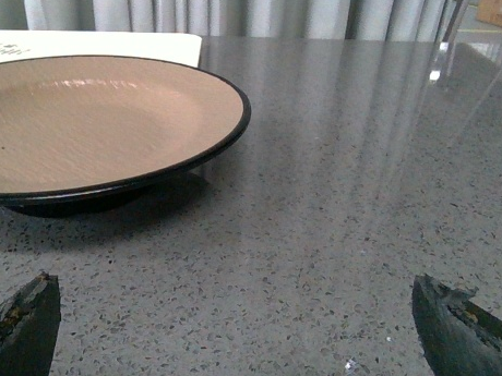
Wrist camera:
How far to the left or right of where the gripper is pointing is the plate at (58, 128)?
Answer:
Lining my fingers up with the plate at (58, 128) takes a sideways move of 0.104 m to the left.
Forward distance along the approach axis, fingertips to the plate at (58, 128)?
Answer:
The axial distance from the jaws to the plate at (58, 128) is 0.215 m.
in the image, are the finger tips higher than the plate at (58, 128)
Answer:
No.
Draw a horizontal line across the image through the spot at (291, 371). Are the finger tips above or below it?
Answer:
The finger tips appear above the spot at (291, 371) in the image.
